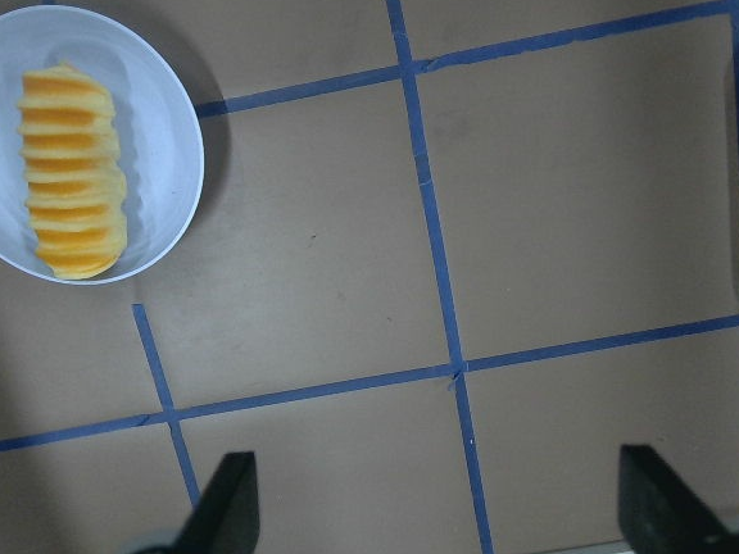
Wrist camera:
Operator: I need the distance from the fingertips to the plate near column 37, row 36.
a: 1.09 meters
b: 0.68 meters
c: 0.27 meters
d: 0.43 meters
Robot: d
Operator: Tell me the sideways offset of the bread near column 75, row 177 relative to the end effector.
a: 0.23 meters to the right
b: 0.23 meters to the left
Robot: b
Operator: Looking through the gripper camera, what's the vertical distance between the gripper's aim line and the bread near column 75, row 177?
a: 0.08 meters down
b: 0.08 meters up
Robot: b
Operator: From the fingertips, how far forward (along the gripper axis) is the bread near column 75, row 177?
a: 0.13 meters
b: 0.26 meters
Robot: b
